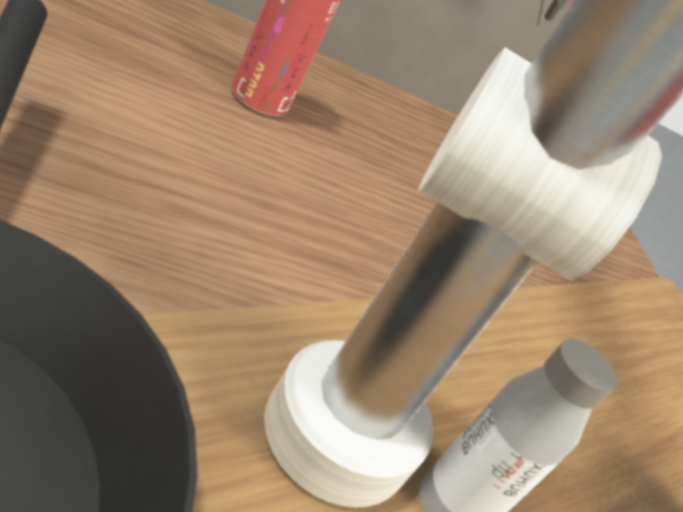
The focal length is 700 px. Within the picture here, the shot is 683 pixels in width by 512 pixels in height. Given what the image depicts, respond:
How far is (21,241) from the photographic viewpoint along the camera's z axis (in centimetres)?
32.5

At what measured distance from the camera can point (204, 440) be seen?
338mm

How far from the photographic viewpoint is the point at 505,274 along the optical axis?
0.273 meters

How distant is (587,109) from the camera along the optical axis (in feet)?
0.731

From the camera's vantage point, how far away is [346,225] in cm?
53.2

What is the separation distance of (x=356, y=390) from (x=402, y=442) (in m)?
0.043

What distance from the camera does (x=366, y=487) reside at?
33.1 centimetres

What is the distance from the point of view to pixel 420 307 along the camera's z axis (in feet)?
0.950

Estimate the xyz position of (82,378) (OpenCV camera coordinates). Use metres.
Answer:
(-0.115, 0.055, 0.320)

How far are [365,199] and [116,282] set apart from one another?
24.0 centimetres

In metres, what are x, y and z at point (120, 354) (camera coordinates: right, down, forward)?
(-0.097, 0.044, 0.316)

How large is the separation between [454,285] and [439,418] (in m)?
0.165

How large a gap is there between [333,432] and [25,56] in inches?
10.50

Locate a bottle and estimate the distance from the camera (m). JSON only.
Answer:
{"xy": [516, 440], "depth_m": 0.316}

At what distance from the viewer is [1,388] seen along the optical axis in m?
0.311
